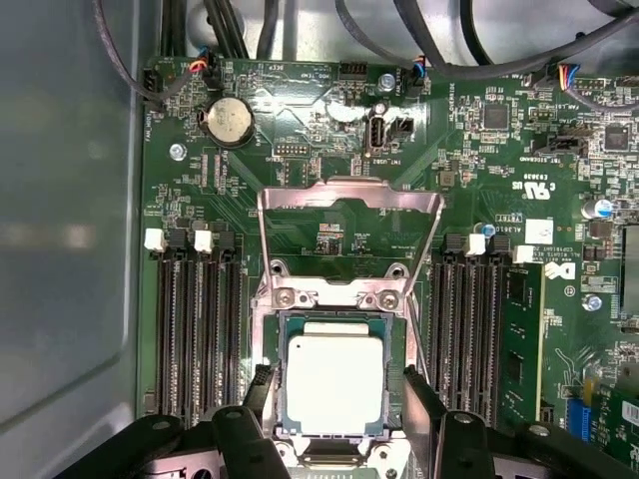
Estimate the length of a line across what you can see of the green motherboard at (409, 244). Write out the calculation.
Actual span ≈ 21.4 cm
Edges: (156, 240), (623, 248)
Apparent span = √((623 - 156)² + (248 - 240)²) = 467 px
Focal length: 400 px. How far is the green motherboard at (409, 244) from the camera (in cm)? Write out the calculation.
Distance = focal length · actual span / apparent span = 400 · 21.4 / 467 = 18.3 cm
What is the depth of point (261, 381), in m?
0.14
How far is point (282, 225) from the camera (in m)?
0.18
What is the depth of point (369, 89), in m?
0.18
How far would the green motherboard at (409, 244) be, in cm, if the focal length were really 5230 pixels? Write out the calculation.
Distance = focal length · actual span / apparent span = 5230 · 21.4 / 467 = 239.7 cm
